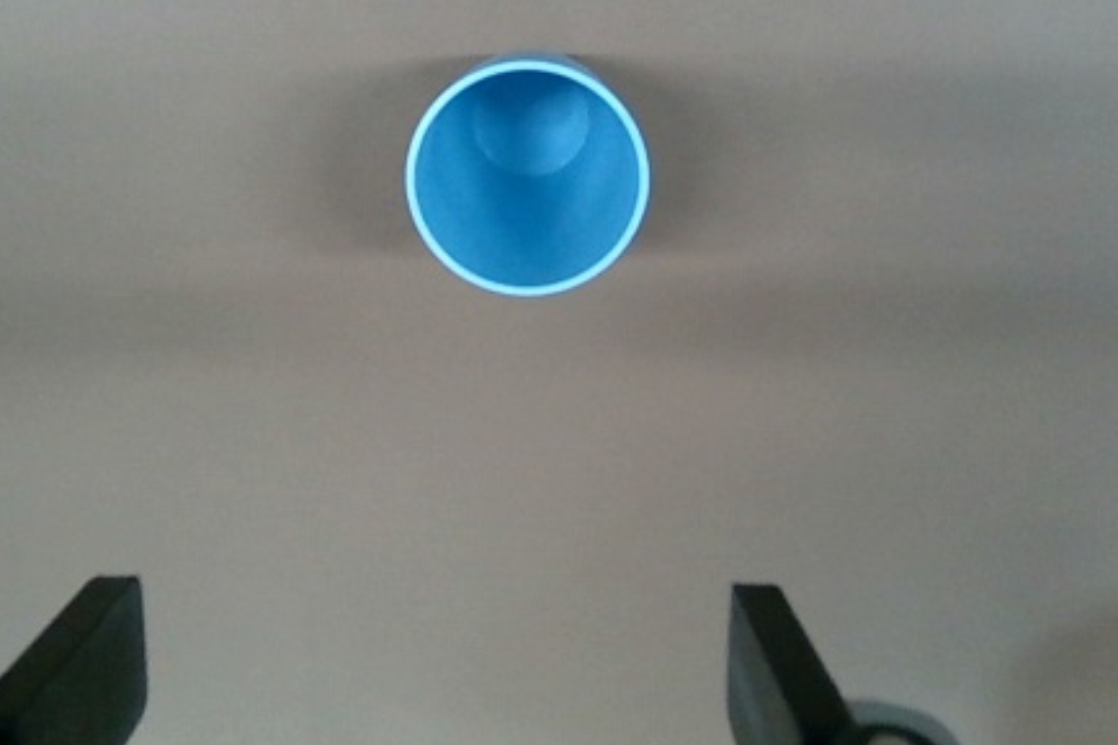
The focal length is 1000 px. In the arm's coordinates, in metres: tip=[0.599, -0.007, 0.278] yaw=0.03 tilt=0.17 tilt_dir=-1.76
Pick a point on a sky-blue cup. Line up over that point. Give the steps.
Sky-blue cup: pixel (524, 155)
Where the gripper would land: (494, 261)
Gap right in the image ≈ 0.010 m
Gap up in the image ≈ 0.019 m
Image right, in the arm's axes = (cos(yaw), sin(yaw)) = (cos(0.03), sin(0.03)) = (1.000, 0.030)
Image up, in the arm's axes = (-sin(yaw), cos(yaw)) = (-0.030, 1.000)
Move = gap right · image right + gap up · image up = 0.010 · (1.000, 0.030) + 0.019 · (-0.030, 1.000) = (0.009, 0.019) m
Target = tip + move = (0.599, -0.007) + (0.009, 0.019) = (0.608, 0.012) m
Distance to move = √(0.009² + 0.019²) = 0.021 m
Lined up to begin with (within 0.02 m)? 0.021 ≥ 0.02, so no
